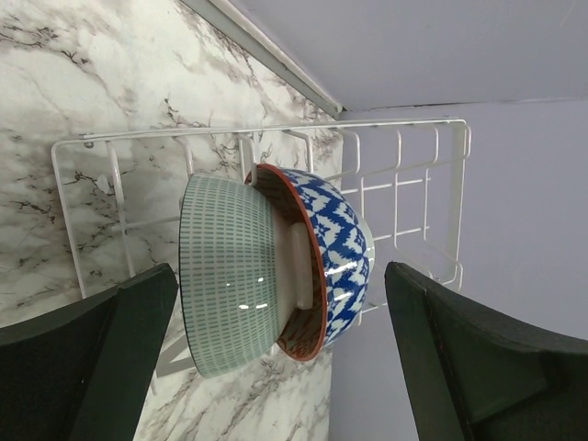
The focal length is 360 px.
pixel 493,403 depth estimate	7 cm.
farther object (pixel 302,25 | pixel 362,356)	Pixel 362,356.
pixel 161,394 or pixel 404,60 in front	Pixel 161,394.
